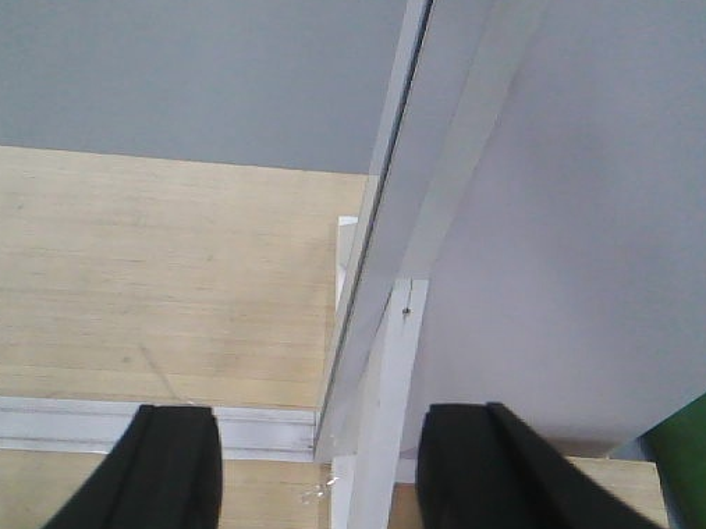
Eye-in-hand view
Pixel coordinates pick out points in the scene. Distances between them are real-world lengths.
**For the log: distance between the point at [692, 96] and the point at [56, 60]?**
141.0 cm

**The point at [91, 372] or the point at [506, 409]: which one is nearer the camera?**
the point at [506, 409]

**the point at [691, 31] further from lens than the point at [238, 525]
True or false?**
false

